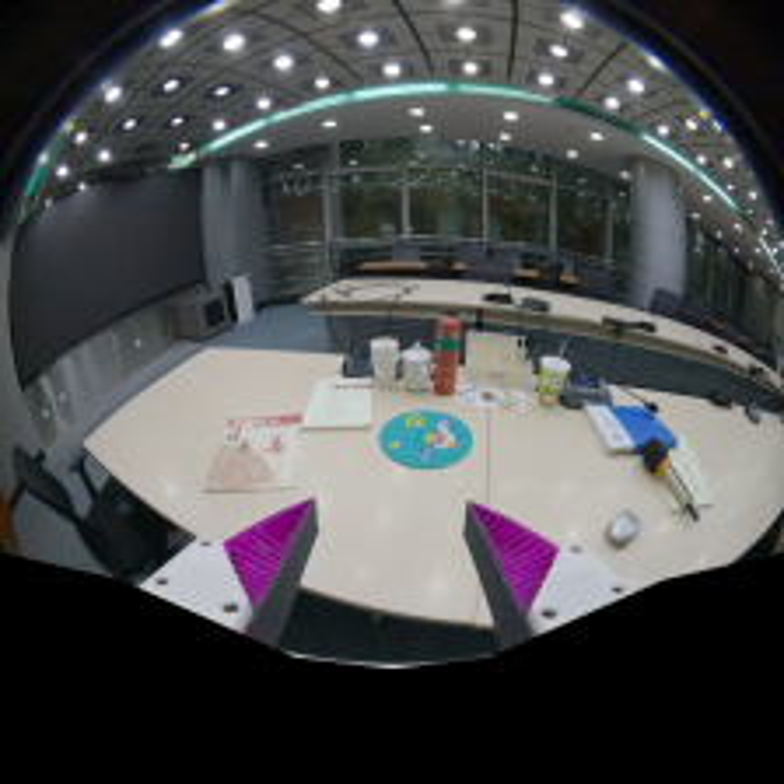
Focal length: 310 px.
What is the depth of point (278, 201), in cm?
462.1
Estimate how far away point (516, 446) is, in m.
0.68
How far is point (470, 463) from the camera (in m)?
0.64
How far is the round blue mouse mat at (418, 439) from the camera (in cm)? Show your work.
True size ≈ 21.8 cm
Endpoints: (379, 439), (470, 439)
Apparent size = 470 − 379 = 91 px
Distance from the camera = focal length × true size ÷ apparent size = 310 × 21.8 ÷ 91 = 74.3 cm
